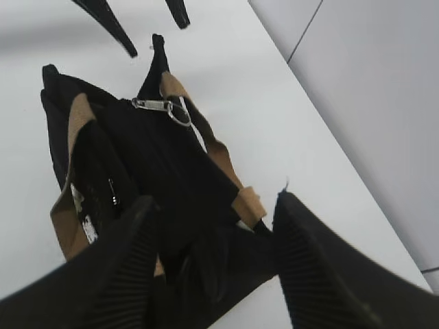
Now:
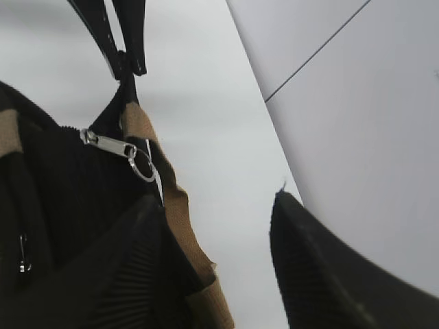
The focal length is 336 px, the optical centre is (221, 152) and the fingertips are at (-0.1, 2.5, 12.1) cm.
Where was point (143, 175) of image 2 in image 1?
[180, 121]
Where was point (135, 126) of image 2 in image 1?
[171, 88]
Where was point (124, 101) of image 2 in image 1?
[159, 72]
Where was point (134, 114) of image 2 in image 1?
[168, 79]
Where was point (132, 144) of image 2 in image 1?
[168, 100]
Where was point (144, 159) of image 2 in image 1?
[179, 110]
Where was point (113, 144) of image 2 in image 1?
[155, 104]
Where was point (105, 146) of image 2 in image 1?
[150, 106]
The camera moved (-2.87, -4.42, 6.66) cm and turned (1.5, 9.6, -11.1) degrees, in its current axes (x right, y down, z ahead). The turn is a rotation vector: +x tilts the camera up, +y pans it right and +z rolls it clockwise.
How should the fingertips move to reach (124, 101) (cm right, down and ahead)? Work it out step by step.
In image 1: (159, 72)
Lens distortion: small
With the camera's turn undone = (159, 72) rotated by (-1.5, -9.6, 11.1) degrees = (116, 62)
Parallax in y = 62 − 101 = -39 px
Pixels from centre = 62 − 152 = -90 px
Depth = (focal length × move down − pixels from centre × move ahead) ÷ parallax = (336 × (-4.42) − (-90) × 6.66) ÷ (-39) = (-1485.12 − (-599.4)) ÷ (-39) = -885.72 ÷ (-39) = 22.7 cm
Right of the camera = (x − centre x) × depth ÷ focal length = (124 − 221) × 22.7 ÷ 336 = -6.6 cm
Down from the camera = (y − centre y) × depth ÷ focal length = (101 − 152) × 22.7 ÷ 336 = -3.4 cm
Offset = (right, down, depth) − fingertips = (-6.6, -3.4, 22.7) − (-0.1, 2.5, 12.1) = (-6.5, -5.9, 10.6) cm
Would the fingertips close on that exact spot? no
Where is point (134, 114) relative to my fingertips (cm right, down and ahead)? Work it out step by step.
In image 1: (168, 79)
Lens distortion: small
With the camera's turn undone = (168, 79) rotated by (-1.5, -9.6, 11.1) degrees = (124, 71)
Parallax in y = 71 − 114 = -43 px
Pixels from centre = 71 − 152 = -81 px
Depth = (focal length × move down − pixels from centre × move ahead) ÷ parallax = (336 × (-4.42) − (-81) × 6.66) ÷ (-43) = (-1485.12 − (-539.46)) ÷ (-43) = -945.66 ÷ (-43) = 22.0 cm
Right of the camera = (x − centre x) × depth ÷ focal length = (134 − 221) × 22.0 ÷ 336 = -5.7 cm
Down from the camera = (y − centre y) × depth ÷ focal length = (114 − 152) × 22.0 ÷ 336 = -2.5 cm
Offset = (right, down, depth) − fingertips = (-5.7, -2.5, 22.0) − (-0.1, 2.5, 12.1) = (-5.6, -5.0, 9.9) cm
Would the fingertips close on that exact spot? no
